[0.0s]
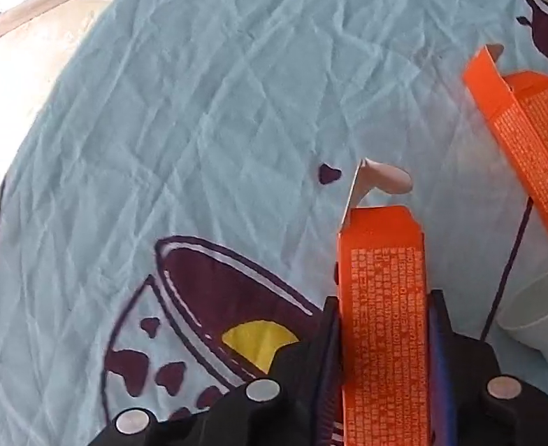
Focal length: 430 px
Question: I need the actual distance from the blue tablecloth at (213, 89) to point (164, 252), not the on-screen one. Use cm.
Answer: 6.5

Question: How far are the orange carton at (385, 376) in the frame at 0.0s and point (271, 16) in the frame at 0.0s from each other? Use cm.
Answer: 14.7

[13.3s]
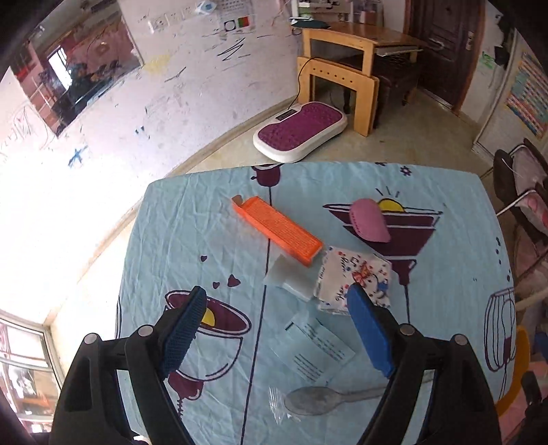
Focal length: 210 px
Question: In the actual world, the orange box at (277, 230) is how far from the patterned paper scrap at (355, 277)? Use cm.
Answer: 8.9

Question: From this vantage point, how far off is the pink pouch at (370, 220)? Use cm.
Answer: 20.9

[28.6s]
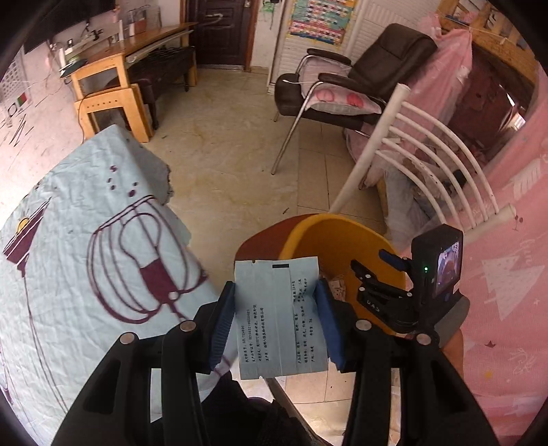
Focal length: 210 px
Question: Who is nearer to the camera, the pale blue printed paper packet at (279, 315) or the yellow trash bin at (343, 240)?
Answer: pale blue printed paper packet

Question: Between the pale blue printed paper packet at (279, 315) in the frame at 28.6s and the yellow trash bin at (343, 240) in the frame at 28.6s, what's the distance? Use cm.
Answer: 31.0

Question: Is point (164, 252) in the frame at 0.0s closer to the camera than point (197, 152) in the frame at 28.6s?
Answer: Yes.

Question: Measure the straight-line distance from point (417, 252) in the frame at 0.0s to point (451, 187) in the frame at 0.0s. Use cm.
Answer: 4.9

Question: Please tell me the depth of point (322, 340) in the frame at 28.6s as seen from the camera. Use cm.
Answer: 11.0

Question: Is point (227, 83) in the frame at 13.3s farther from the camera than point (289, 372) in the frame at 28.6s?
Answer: Yes.

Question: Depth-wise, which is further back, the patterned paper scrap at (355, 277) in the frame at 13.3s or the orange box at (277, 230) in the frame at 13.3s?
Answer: orange box

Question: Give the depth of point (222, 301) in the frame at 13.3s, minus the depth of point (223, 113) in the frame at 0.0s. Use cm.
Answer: 4.6

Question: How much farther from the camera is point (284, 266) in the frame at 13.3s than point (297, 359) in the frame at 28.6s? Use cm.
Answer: 8.5

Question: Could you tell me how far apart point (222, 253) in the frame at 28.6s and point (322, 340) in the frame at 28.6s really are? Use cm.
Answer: 88.1

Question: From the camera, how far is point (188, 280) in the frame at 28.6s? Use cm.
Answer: 16.7

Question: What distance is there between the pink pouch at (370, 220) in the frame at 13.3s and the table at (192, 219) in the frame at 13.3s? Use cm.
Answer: 21.4

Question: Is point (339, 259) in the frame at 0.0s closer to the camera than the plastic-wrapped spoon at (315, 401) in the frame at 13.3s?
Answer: Yes.

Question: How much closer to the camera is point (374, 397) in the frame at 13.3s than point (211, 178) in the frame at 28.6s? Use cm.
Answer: 99.1

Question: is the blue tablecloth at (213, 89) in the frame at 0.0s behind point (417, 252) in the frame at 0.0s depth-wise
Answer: Yes.

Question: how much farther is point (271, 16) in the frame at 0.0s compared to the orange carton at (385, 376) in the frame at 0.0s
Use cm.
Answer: 6.6

